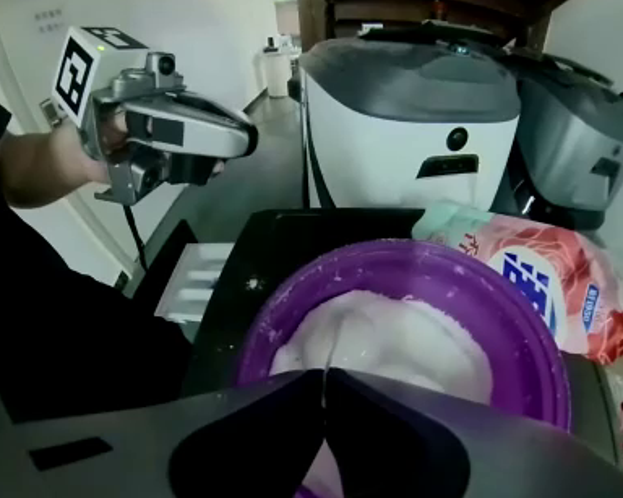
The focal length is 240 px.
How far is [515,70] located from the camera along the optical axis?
0.574 meters

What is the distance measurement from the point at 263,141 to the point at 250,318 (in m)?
2.658

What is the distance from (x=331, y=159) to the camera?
0.570 metres

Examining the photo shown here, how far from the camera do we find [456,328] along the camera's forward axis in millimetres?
162

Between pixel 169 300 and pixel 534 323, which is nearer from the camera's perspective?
pixel 534 323

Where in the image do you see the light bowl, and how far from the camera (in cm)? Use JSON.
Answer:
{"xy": [542, 359], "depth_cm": 9.5}

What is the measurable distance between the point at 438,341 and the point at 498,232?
0.435ft

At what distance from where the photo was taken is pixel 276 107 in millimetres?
3301

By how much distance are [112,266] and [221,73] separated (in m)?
2.479

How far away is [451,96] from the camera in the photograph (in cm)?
37.7

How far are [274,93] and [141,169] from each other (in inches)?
171.71

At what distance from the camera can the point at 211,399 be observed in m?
0.069

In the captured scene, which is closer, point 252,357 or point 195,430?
point 195,430

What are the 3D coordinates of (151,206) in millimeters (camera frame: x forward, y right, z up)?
(1767, -1280, 336)

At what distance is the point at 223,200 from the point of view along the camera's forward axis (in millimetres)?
1960

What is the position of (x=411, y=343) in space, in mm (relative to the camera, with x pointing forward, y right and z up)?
(161, 71, -68)

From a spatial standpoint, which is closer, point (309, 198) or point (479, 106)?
point (479, 106)

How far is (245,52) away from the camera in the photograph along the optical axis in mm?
2916
